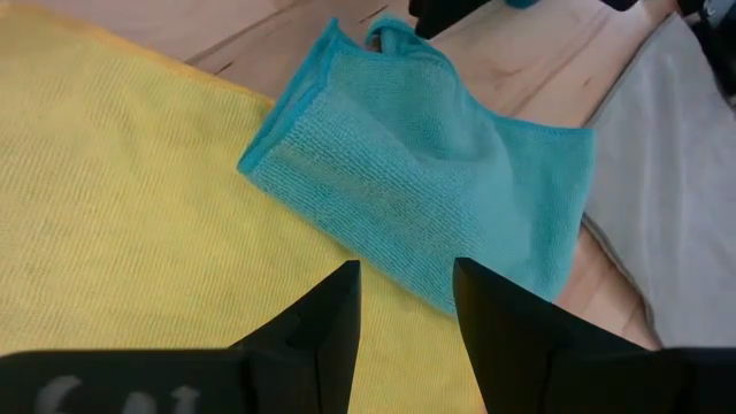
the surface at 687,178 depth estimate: 372 mm.
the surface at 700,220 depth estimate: 375 mm.
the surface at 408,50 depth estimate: 229 mm.
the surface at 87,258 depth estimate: 169 mm.
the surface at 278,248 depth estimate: 205 mm.
